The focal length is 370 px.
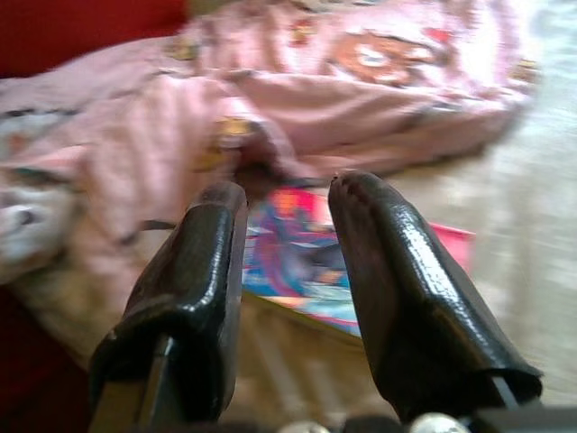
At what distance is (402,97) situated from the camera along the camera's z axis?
414 millimetres

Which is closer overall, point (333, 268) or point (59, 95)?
point (333, 268)

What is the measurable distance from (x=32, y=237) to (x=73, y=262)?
1.79 inches

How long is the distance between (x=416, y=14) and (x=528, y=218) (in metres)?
0.556

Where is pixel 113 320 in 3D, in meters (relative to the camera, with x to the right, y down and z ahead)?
(-0.167, 0.102, 0.352)

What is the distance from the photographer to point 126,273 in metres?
0.346

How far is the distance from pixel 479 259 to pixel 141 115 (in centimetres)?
37.8

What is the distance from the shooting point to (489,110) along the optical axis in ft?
1.413

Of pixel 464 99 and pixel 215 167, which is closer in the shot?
pixel 215 167

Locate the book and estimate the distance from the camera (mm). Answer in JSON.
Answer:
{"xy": [297, 262], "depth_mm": 330}

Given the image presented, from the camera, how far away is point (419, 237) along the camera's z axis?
0.064 metres

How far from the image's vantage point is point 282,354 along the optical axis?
11.46 inches

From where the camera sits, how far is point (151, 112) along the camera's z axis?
15.91 inches

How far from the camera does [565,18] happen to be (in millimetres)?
687

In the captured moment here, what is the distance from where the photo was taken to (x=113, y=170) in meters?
0.371

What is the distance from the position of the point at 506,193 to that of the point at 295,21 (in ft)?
1.922

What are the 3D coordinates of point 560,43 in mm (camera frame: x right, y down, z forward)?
(477, -298, 619)

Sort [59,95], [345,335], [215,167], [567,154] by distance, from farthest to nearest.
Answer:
[59,95] > [567,154] > [215,167] > [345,335]
